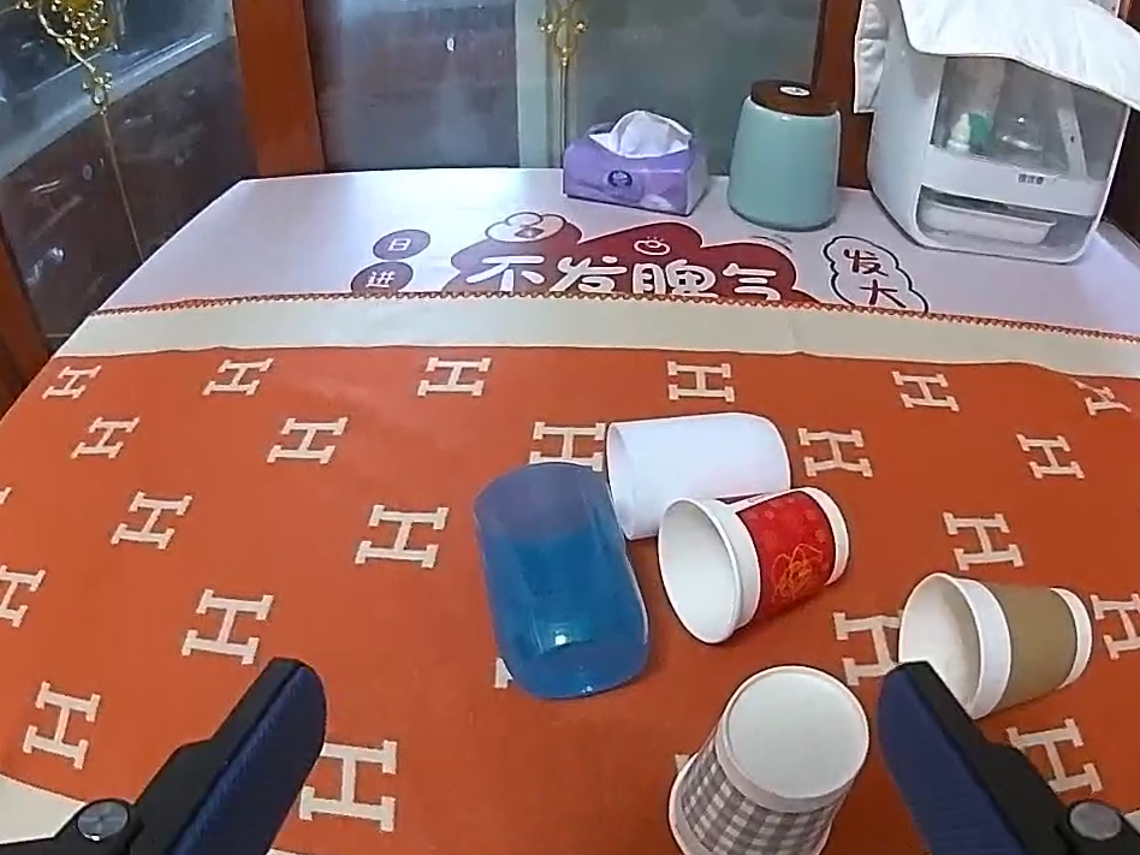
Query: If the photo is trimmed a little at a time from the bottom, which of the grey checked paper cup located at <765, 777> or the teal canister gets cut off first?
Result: The grey checked paper cup
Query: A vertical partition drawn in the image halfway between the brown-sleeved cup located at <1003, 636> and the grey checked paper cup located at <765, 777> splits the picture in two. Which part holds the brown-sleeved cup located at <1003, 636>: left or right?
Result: Right
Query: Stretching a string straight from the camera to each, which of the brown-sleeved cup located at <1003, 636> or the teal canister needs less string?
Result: The brown-sleeved cup
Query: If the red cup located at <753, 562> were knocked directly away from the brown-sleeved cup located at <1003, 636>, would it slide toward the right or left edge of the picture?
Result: Left
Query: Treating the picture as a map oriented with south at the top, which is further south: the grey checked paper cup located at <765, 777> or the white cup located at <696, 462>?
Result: The white cup
